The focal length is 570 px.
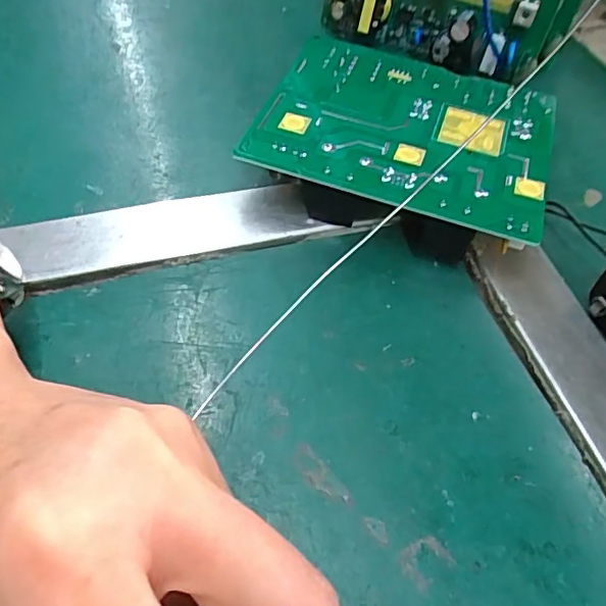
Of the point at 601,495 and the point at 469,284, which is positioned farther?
the point at 469,284

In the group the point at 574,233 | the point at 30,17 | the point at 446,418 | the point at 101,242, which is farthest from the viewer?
the point at 30,17

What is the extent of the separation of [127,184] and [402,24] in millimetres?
194

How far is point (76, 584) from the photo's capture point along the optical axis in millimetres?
91

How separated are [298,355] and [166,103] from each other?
0.166 metres

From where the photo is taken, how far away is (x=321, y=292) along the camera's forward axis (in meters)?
0.238

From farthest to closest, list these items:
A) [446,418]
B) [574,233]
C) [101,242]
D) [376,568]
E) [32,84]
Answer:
[32,84] > [574,233] > [101,242] > [446,418] > [376,568]

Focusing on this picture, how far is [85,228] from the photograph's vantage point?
24.0 cm

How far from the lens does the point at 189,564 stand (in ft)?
0.336

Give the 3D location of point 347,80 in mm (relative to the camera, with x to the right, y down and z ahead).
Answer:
(22, -111, 283)

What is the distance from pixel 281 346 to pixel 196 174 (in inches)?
3.99

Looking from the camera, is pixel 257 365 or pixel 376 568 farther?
pixel 257 365

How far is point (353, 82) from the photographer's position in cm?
28.3

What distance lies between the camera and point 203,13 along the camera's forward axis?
35.3cm

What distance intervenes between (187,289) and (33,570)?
0.497ft

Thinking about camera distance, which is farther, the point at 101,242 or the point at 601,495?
the point at 101,242

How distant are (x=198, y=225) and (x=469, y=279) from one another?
120mm

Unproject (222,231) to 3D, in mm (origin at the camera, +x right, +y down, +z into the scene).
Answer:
(-34, -31, 245)

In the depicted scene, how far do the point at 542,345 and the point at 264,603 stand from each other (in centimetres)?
16.2

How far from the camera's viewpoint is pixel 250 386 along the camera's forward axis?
0.686 feet

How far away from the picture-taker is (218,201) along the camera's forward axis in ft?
0.833

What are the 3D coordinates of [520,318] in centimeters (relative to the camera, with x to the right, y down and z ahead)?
(8.8, 0.6, 23.0)

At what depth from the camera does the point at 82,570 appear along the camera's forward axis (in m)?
0.091
